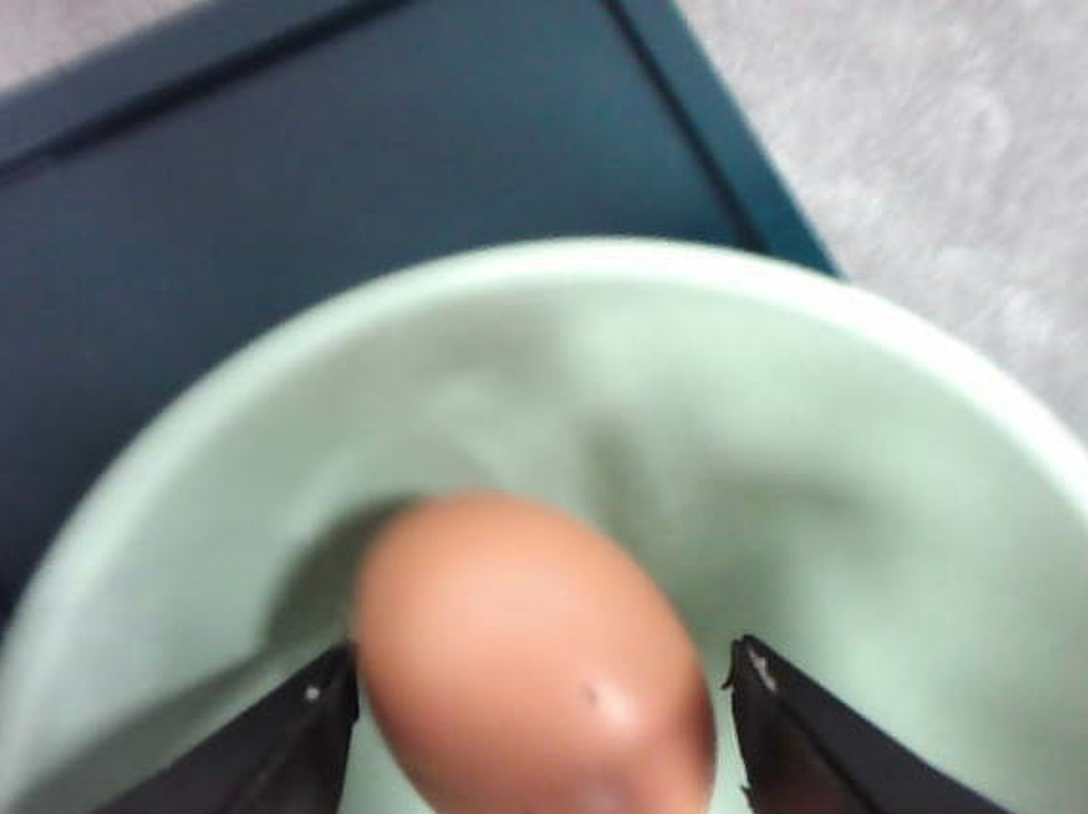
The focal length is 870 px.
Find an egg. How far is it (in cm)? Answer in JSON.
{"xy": [532, 673], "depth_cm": 9.9}
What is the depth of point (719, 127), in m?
0.163
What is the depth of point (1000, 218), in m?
0.173
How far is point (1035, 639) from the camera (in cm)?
11.0
